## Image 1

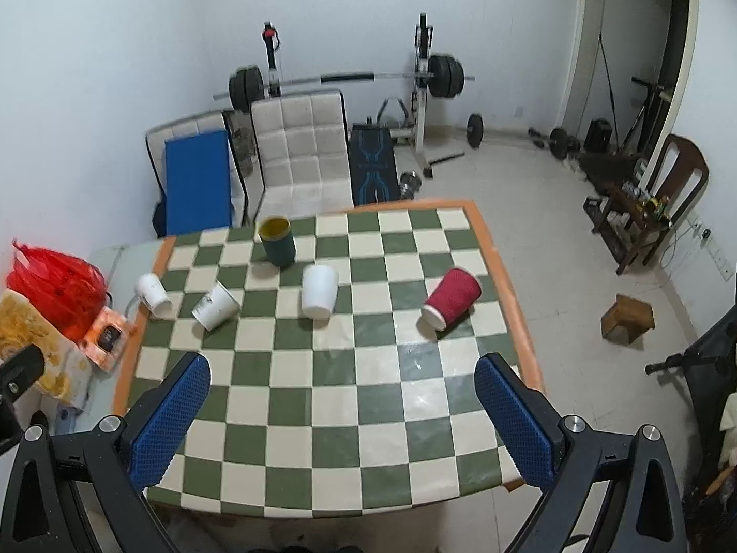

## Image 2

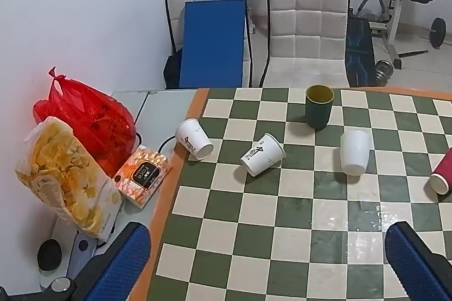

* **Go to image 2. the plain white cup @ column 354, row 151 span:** 0.11 meters
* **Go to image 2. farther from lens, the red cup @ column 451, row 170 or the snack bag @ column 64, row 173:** The red cup
